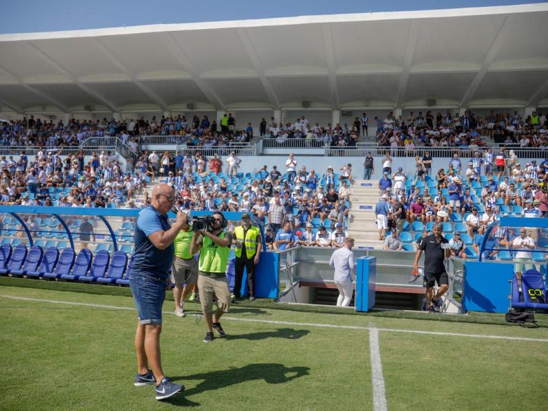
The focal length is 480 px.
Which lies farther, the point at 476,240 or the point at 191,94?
the point at 191,94

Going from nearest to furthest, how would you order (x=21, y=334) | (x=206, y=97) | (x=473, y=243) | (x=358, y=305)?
(x=21, y=334)
(x=358, y=305)
(x=473, y=243)
(x=206, y=97)

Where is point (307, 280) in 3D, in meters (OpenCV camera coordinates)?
(0.95, 2.16, 13.91)

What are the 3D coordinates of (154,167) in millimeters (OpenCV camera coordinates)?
(-6772, -2152, 27290)

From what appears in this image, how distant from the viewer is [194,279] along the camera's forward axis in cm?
940

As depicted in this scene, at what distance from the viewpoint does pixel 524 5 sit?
21.8m

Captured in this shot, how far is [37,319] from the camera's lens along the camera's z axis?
26.7 ft

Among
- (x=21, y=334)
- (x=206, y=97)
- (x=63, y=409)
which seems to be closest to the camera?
(x=63, y=409)

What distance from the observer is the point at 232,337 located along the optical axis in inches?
296

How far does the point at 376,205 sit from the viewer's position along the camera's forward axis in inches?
743

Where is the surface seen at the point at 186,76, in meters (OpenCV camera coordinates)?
(-5.47, -8.00, 29.95)

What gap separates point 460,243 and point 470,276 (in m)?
4.42

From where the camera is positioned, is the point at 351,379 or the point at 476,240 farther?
the point at 476,240

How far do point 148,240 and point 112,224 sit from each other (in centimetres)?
921

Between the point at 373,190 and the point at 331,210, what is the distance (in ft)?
15.0

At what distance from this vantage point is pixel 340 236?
1703cm

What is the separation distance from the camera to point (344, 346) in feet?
23.6

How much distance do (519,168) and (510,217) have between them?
42.9 feet

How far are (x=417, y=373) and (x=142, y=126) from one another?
96.4 ft

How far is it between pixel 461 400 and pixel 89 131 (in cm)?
3163

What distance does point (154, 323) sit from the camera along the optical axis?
493cm

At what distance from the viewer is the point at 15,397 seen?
15.4 feet

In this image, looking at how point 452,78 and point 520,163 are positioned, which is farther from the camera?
point 452,78
